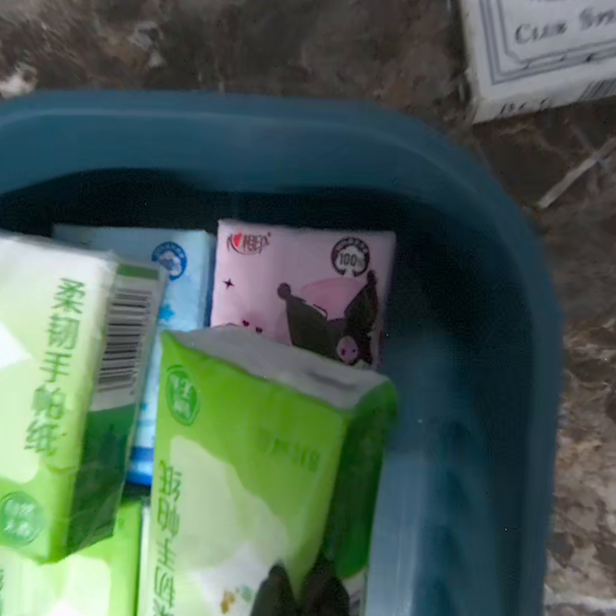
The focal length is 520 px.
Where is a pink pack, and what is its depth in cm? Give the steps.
Location: (301, 285)
Edges: (213, 284), (386, 300)
Apparent span = √((386 − 213)² + (300 − 284)²) = 174 px
Actual span ≈ 4.9 cm
Depth = focal length × actual span / apparent span = 520 × 4.9 / 174 = 14.6 cm
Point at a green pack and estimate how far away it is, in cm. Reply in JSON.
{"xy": [45, 311], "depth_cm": 12.7}
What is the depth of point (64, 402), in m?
0.127
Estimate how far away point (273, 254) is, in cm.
14.8
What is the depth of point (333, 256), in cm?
14.4
